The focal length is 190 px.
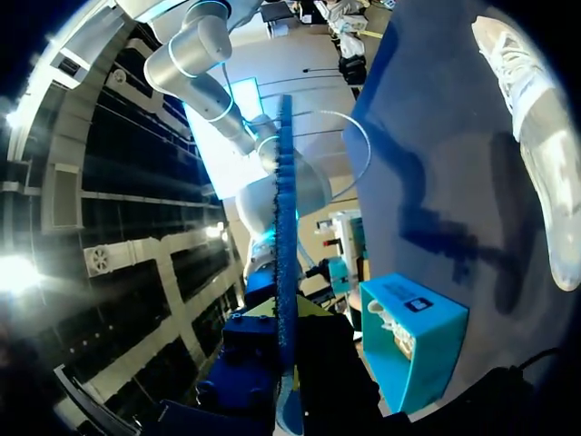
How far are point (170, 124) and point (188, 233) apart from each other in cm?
328.3

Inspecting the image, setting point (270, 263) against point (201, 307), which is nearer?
point (270, 263)

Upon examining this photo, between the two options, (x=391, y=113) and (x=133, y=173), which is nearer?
(x=391, y=113)

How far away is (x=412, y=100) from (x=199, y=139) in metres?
1.628

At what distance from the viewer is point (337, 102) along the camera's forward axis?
6.152ft

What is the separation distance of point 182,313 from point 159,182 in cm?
344.2

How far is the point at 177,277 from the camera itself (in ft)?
13.856

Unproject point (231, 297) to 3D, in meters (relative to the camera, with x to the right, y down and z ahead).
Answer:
(-2.056, 2.670, 6.282)

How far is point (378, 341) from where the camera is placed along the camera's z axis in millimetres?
559

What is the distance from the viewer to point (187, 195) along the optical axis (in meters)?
4.964

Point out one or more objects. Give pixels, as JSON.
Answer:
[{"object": "insole", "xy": [287, 227]}]

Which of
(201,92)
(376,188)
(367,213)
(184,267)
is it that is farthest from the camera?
(184,267)

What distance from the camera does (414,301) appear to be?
1.131 ft

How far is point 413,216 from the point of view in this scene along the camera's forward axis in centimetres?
43.1

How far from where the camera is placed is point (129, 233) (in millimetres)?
3073

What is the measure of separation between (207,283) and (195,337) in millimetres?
1705

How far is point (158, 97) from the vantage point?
3729 mm

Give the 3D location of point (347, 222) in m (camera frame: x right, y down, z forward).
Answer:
(0.529, -0.005, 1.683)
